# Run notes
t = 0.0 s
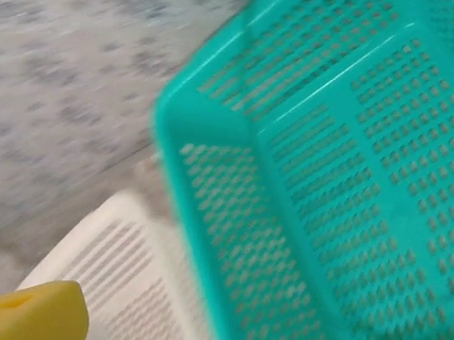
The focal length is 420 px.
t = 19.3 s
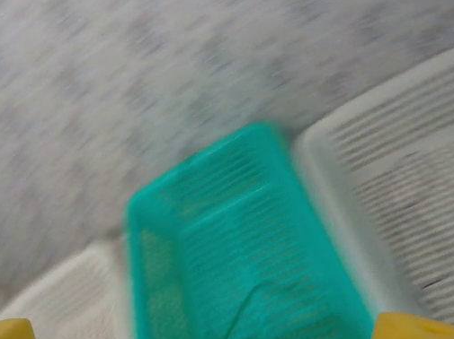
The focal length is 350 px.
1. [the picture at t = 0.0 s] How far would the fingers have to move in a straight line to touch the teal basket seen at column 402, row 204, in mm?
259 millimeters
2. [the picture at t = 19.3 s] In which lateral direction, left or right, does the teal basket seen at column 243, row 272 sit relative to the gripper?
Right
